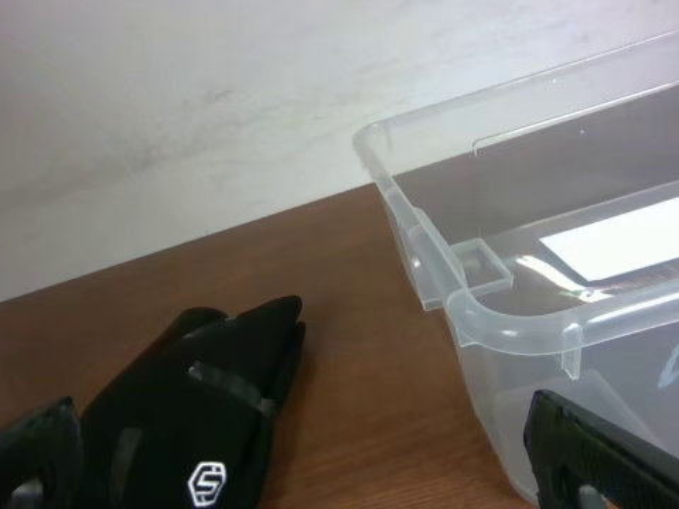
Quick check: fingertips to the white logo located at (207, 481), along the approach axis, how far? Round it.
10 centimetres.

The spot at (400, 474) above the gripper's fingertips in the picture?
No.

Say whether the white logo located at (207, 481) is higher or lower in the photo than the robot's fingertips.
Lower.

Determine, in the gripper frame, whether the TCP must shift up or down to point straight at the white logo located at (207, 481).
Down.

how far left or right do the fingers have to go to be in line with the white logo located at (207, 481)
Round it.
Left 5 centimetres.

